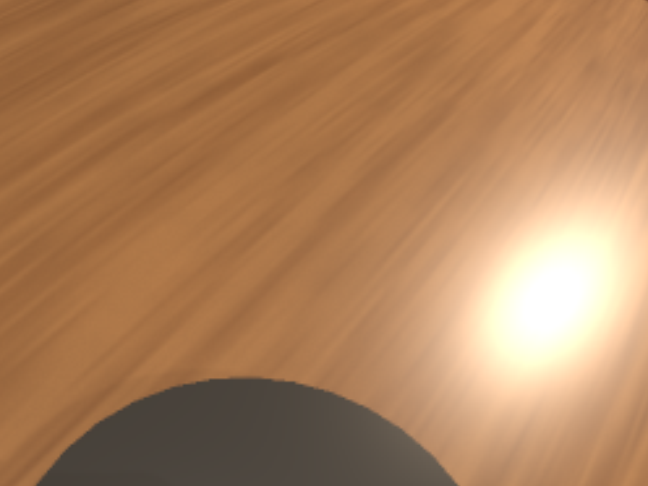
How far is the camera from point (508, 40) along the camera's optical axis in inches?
11.18

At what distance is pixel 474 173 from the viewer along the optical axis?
21.6cm

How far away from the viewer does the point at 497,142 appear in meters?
0.231

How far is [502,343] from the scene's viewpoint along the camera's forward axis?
17.5cm

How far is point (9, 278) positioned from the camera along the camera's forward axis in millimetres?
148

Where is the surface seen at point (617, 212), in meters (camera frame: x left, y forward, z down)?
(-0.104, 0.227, -0.012)

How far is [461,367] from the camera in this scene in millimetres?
166

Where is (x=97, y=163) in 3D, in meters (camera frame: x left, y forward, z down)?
(0.061, 0.178, -0.023)

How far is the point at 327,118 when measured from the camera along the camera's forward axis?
8.42 inches

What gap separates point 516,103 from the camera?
0.252m

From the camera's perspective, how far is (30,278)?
15.0 cm

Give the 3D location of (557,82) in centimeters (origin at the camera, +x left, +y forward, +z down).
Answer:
(-9.9, 27.3, -6.9)
